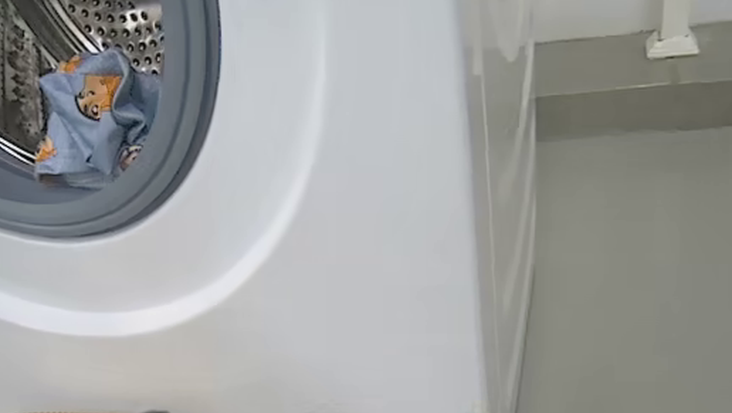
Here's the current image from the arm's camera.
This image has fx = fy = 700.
pixel (x=156, y=260) observed depth ... 47.5 cm
pixel (x=424, y=283) camera distance ... 42.2 cm
depth order pixel (x=47, y=315) vs pixel (x=542, y=349) - farther ... pixel (x=542, y=349)
pixel (x=209, y=132) z-depth ... 41.8 cm
pixel (x=209, y=132) distance from pixel (x=124, y=311) ... 17.2 cm
pixel (x=124, y=311) distance from viewpoint ... 50.4 cm
pixel (x=722, y=202) camera distance ... 88.0 cm
true distance pixel (x=542, y=349) to pixel (x=424, y=283) ... 34.7 cm
